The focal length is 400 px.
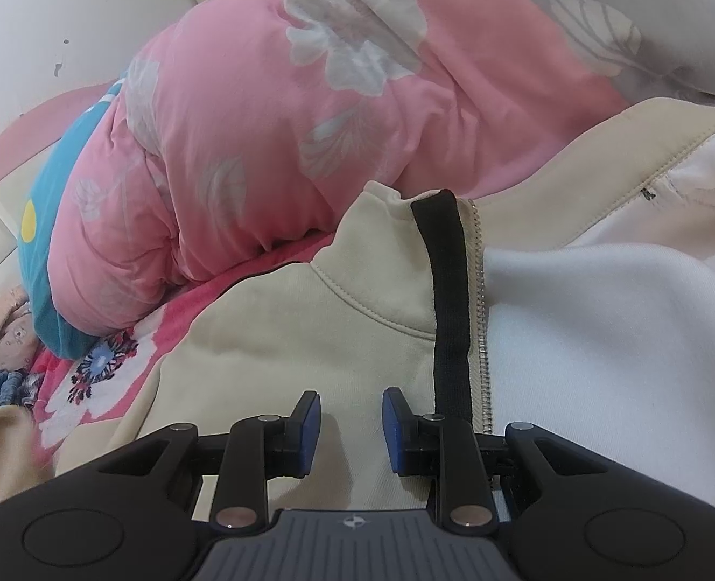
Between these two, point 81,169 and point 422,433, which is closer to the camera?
point 422,433

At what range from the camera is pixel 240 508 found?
0.06 metres

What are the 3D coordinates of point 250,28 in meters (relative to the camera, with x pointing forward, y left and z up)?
(0.212, 0.067, 0.167)

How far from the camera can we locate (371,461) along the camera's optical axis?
12.5cm

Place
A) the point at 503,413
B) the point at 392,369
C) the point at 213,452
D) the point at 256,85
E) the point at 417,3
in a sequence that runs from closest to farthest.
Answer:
the point at 213,452, the point at 503,413, the point at 392,369, the point at 417,3, the point at 256,85

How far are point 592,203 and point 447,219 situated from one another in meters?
0.06

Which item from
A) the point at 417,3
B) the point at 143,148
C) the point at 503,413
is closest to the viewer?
the point at 503,413

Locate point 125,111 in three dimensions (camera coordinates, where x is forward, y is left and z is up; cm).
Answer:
(28.9, 20.3, 16.0)

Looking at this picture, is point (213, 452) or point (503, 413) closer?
point (213, 452)

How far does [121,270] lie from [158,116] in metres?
0.15

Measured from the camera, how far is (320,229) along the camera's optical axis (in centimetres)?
27.7

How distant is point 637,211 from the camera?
11.5 centimetres

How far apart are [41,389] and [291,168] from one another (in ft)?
1.54

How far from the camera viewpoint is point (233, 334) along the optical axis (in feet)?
0.56

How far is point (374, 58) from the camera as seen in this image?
200 millimetres

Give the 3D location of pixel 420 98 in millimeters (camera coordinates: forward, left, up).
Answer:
(201, -34, 104)

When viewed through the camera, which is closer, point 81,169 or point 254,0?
point 254,0

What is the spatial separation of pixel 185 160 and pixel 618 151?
24.2cm

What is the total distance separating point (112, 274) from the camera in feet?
1.03

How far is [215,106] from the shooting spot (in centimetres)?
22.1

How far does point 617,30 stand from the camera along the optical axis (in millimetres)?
134

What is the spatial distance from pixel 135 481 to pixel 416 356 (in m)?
0.10

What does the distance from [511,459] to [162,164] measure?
0.32 metres
